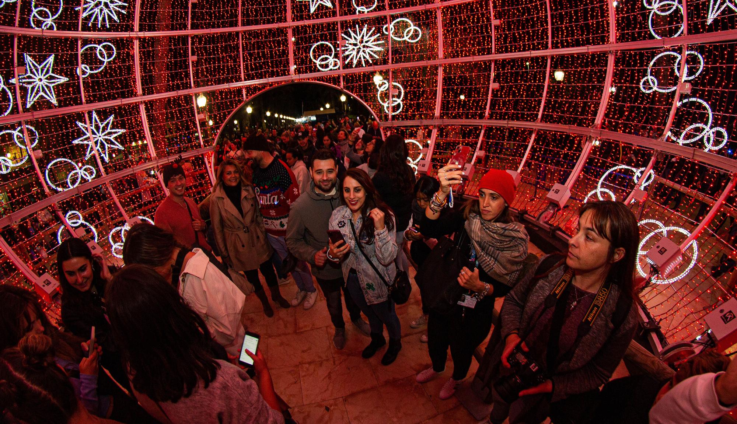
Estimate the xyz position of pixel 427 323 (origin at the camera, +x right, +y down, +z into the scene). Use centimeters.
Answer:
(58, 110, 356)

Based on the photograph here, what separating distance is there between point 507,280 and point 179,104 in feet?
25.9

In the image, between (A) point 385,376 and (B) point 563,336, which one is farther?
(A) point 385,376

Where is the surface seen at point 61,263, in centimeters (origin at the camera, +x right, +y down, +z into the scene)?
(-203, 34, 238)

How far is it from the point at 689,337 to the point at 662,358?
0.55 metres

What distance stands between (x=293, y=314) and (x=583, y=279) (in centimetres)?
316

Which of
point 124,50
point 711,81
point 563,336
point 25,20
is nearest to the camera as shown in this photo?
point 563,336

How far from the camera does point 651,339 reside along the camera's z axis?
10.9 feet

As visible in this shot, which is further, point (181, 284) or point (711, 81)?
point (711, 81)

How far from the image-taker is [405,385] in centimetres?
303

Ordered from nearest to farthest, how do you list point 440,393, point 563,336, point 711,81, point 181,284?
point 563,336 < point 181,284 < point 440,393 < point 711,81

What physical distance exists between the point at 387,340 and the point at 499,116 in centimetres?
527

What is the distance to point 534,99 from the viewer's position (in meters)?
6.58

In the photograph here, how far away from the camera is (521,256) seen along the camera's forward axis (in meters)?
2.29

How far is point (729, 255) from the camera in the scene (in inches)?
137

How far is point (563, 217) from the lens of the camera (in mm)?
5777

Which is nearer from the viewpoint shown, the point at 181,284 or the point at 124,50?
the point at 181,284

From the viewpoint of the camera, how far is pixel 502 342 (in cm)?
204

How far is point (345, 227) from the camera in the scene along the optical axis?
2750 millimetres

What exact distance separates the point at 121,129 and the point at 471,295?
289 inches

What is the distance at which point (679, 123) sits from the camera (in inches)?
173

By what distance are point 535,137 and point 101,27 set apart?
8004mm

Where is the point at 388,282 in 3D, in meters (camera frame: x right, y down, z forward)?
(0.16, 0.55, 2.82)
